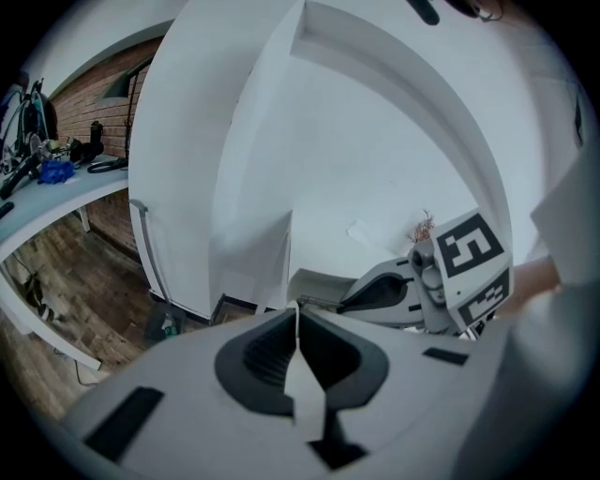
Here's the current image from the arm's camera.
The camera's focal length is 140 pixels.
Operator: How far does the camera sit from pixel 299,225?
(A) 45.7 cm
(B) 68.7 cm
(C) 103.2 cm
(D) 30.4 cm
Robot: (A)
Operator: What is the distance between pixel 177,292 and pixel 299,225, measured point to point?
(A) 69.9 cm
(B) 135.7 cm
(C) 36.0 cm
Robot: (A)
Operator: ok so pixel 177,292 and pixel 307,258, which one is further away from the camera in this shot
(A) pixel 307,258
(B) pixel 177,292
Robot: (B)
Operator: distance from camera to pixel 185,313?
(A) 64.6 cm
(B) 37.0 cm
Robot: (A)
